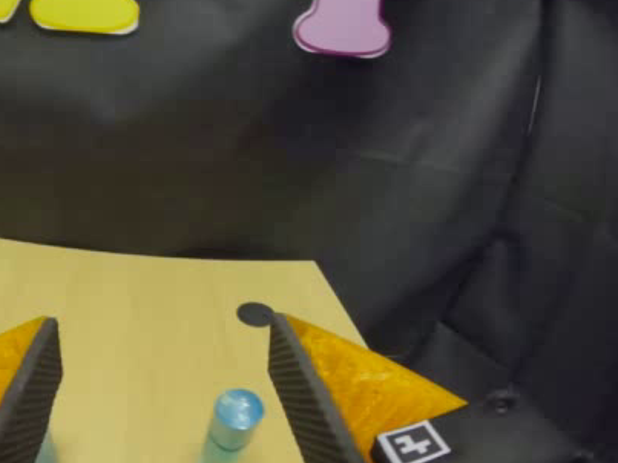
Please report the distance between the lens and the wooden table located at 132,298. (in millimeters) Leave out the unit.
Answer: 675
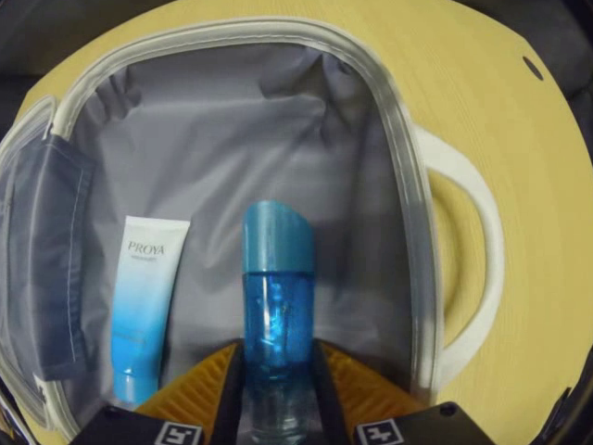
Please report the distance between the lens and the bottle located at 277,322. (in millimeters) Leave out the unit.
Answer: 137
